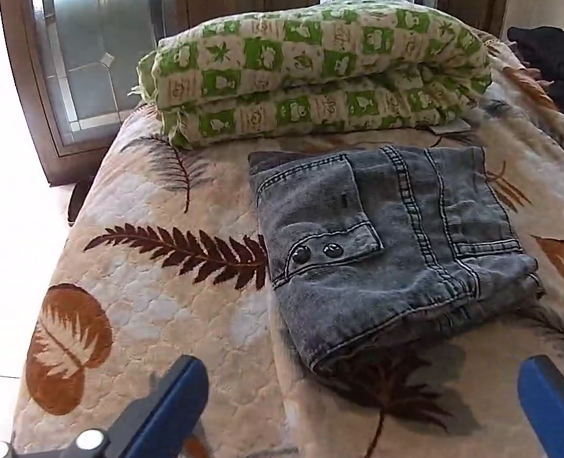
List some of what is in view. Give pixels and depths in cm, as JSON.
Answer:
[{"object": "bed", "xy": [131, 319], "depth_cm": 29.4}, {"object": "green quilt", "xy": [318, 70], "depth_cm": 41.4}]

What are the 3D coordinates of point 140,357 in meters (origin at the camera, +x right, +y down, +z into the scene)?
(-0.112, 0.095, 0.268)

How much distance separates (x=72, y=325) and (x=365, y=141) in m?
0.39

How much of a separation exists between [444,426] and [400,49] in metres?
0.41

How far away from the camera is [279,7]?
946 mm

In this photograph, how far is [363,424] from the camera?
0.22m

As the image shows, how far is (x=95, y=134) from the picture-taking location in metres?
1.19

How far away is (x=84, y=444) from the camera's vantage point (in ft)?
0.23

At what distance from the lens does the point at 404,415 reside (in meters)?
0.23

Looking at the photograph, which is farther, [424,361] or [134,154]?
[134,154]

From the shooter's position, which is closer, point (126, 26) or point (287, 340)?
point (287, 340)

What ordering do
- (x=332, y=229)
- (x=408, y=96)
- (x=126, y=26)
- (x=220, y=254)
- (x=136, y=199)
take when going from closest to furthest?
(x=332, y=229) → (x=220, y=254) → (x=136, y=199) → (x=408, y=96) → (x=126, y=26)

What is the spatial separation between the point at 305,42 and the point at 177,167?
20.7 centimetres

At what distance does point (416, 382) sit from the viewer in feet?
0.79

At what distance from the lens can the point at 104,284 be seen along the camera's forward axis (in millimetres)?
325

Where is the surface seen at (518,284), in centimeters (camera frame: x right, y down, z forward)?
(17.9, 4.2, 24.9)

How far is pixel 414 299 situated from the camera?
22.6 cm

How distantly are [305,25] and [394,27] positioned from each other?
0.357 ft
